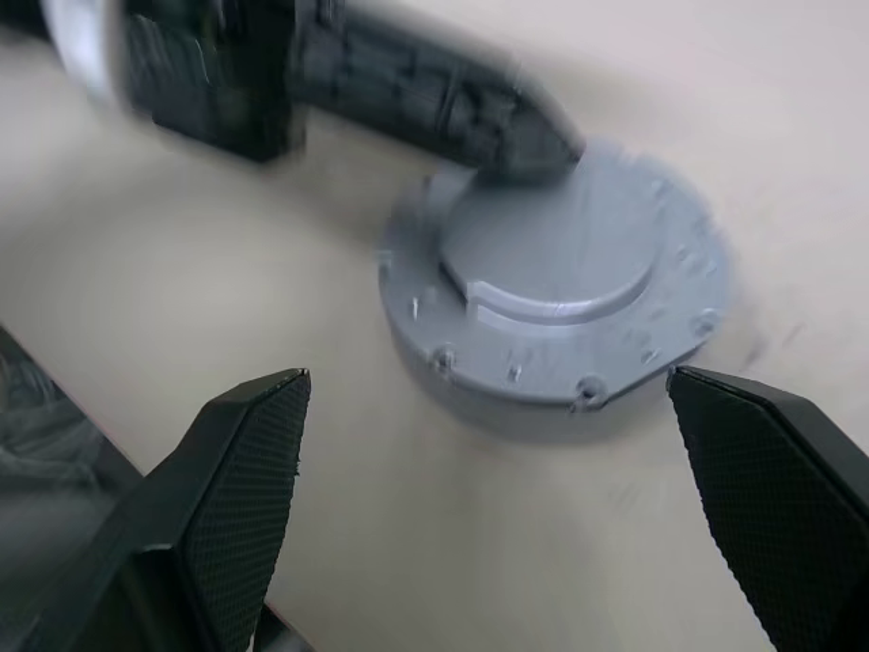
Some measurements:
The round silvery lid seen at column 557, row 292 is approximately 9.1 centimeters in width.
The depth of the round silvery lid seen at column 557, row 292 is 13.5 centimeters.
